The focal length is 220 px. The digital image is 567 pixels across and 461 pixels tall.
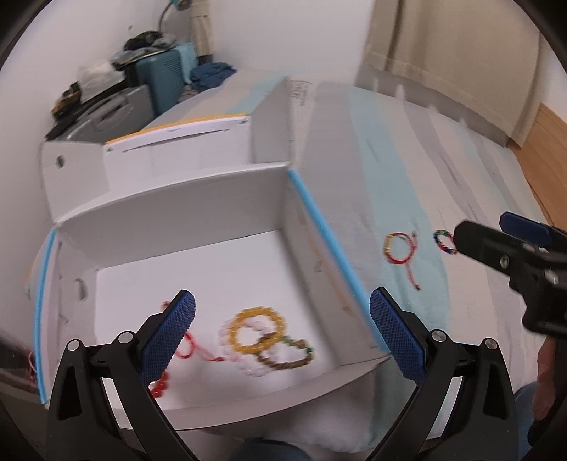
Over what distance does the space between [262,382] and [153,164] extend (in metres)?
0.447

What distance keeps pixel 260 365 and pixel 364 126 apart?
0.766 meters

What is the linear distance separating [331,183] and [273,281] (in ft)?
0.825

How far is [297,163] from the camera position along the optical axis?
0.476 metres

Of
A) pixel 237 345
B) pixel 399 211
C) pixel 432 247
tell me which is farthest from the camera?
pixel 399 211

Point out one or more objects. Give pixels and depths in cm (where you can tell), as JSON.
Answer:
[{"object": "yellow bead bracelet", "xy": [257, 332]}, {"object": "white bead bracelet", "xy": [248, 365]}, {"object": "red bead bracelet", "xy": [160, 387]}, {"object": "red cord bracelet", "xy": [188, 349]}, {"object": "white cardboard box", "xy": [170, 220], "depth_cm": 25.6}, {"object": "brown-green bead bracelet", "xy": [287, 356]}]

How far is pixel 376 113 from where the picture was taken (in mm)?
762

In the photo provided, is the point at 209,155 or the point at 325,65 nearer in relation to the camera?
the point at 209,155

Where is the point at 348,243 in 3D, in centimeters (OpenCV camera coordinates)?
(10.7, 1.7, 33.9)

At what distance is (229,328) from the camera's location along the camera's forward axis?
0.797ft

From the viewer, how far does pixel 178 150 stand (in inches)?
15.79

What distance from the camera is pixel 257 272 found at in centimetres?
29.7

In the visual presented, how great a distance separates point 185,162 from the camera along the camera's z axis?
415mm

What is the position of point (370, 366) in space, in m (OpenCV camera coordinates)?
(0.068, 0.103, 0.135)

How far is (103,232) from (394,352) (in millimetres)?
328

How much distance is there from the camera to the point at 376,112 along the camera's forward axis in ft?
2.525

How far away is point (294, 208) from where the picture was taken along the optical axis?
26.8cm

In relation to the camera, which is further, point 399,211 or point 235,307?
point 399,211
